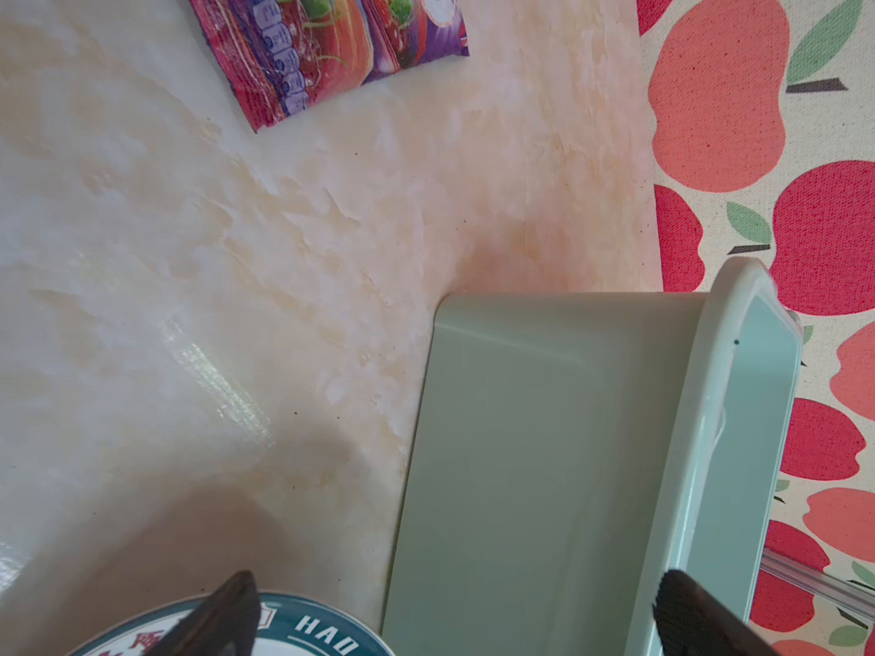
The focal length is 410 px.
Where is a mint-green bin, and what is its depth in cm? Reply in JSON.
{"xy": [607, 408], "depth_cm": 20.4}
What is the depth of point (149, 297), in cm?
18.4
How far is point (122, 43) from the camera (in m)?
0.163
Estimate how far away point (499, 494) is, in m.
0.248
